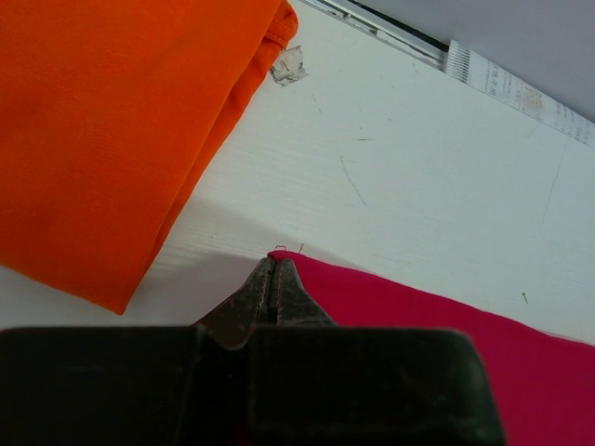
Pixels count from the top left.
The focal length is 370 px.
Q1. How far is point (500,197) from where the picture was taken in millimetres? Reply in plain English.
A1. The camera is separated from point (500,197) by 307 millimetres.

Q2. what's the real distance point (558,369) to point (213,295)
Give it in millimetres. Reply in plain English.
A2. Going straight from point (558,369) to point (213,295) covers 309 millimetres.

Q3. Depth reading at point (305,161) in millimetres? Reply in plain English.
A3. The distance from the camera to point (305,161) is 230 millimetres.

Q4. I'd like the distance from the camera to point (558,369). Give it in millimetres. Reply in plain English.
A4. Point (558,369) has a depth from the camera of 311 millimetres.

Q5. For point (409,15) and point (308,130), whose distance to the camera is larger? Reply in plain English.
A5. Seen from the camera, of point (409,15) and point (308,130) the further one is point (409,15).

